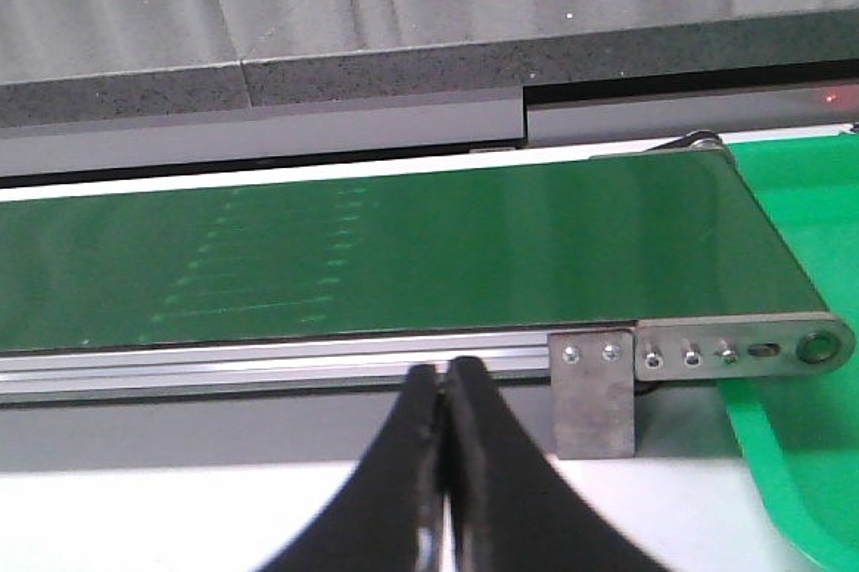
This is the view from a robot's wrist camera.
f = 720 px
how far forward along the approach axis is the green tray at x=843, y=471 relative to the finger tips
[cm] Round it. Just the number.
15
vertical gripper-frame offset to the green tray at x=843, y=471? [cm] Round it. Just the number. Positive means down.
13
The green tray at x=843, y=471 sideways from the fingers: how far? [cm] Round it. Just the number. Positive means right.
16
